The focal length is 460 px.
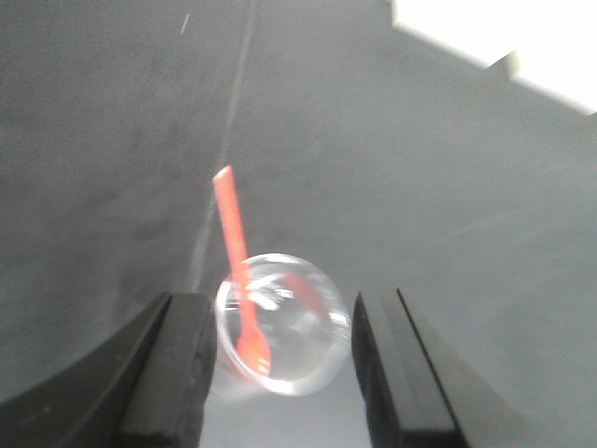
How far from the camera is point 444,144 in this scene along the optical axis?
41.5 cm

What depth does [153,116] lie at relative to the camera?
12.21 inches

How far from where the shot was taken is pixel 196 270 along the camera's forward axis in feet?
0.894

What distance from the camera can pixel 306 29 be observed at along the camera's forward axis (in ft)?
1.358

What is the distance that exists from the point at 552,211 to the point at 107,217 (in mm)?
388

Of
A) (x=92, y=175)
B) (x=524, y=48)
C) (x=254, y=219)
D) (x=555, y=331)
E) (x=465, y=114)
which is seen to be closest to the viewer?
(x=92, y=175)

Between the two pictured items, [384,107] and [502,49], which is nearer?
[384,107]

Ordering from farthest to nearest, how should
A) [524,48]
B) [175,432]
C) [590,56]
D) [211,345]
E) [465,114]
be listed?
[524,48] > [590,56] > [465,114] > [211,345] > [175,432]

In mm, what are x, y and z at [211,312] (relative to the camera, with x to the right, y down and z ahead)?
(-17, 25, 104)

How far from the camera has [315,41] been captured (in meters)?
0.411

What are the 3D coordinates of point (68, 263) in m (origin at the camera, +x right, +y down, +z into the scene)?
(-0.117, 0.033, 0.247)

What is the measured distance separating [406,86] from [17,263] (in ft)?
1.136

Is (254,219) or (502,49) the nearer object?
(254,219)

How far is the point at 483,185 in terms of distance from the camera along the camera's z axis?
0.409 m

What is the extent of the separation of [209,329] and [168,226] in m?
0.185

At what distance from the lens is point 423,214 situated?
366mm

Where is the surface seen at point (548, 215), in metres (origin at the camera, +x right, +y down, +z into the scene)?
(0.240, 0.011, 0.425)

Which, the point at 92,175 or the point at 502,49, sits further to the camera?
the point at 502,49

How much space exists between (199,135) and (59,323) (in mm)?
147

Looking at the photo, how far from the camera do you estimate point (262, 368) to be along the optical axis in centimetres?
23.5

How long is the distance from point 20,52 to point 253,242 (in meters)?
0.190

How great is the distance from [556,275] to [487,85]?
0.683 ft

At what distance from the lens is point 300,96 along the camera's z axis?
37.2cm
